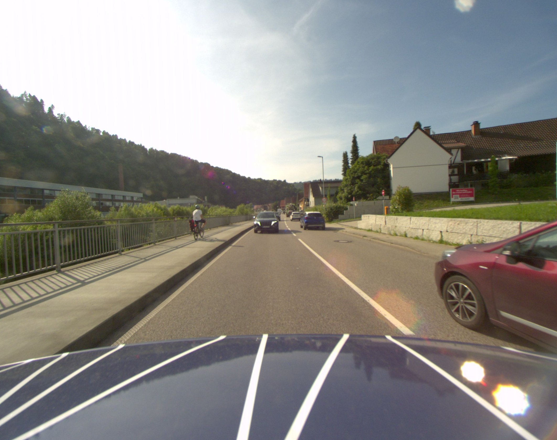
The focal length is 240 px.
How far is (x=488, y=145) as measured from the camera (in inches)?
1216

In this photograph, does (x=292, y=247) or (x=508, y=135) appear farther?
(x=508, y=135)

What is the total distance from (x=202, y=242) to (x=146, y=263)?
4.95 meters

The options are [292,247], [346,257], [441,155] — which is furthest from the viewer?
[441,155]

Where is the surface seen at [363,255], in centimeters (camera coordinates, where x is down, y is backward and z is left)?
(135, -933, -318)

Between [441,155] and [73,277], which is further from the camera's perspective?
[441,155]

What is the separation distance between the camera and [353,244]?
497 inches

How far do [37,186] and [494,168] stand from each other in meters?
80.6

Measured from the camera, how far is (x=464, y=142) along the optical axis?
106ft

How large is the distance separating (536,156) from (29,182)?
85.6 m

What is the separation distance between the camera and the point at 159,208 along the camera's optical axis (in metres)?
60.6

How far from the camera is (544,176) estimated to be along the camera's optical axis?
26.8 meters

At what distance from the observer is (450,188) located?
27.6 meters

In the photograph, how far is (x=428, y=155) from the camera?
27697 millimetres

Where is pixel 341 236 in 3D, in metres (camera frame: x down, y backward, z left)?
(1.12, -16.08, -4.08)

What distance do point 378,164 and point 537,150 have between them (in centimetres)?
1687

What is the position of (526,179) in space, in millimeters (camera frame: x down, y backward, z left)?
(-4367, -27031, -26395)

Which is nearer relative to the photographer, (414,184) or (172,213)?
(414,184)

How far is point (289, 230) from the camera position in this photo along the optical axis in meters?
22.0

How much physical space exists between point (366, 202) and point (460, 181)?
11.6 meters

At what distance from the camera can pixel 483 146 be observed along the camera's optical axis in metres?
31.0

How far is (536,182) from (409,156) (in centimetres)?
1279

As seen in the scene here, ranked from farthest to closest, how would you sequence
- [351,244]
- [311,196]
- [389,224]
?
[311,196], [389,224], [351,244]
